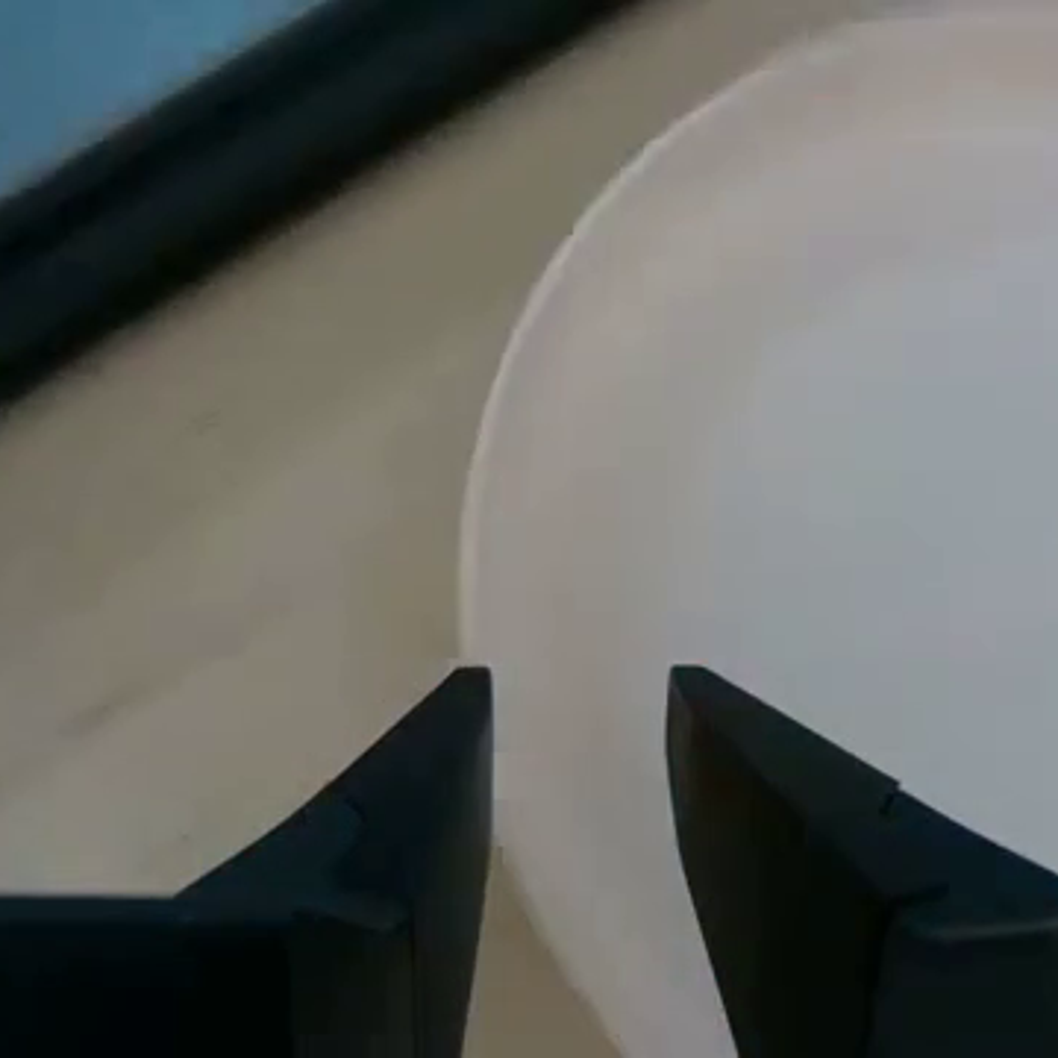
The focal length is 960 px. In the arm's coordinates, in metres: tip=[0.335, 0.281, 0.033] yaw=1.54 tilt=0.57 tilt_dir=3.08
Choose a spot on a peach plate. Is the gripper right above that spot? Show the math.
Peach plate: pixel (950, 442)
Spot straight below the gripper: (550, 716)
Error right in the image ≈ 0.066 m
Error up in the image ≈ 0.044 m
Image right, in the arm's axes = (cos(yaw), sin(yaw)) = (cos(1.54), sin(1.54)) = (0.031, 1.000)
Image up, in the arm's axes = (-sin(yaw), cos(yaw)) = (-1.000, 0.031)
Move = error right × image right + error up × image up = 0.066 × (0.031, 1.000) + 0.044 × (-1.000, 0.031) = (-0.042, 0.067) m
New position = tip + move = (0.335, 0.281) + (-0.042, 0.067) = (0.293, 0.348) m
Distance to move = √((-0.042)² + 0.067²) = 0.079 m
Lined up (within 0.02 m)? 0.079 ≥ 0.02, so no
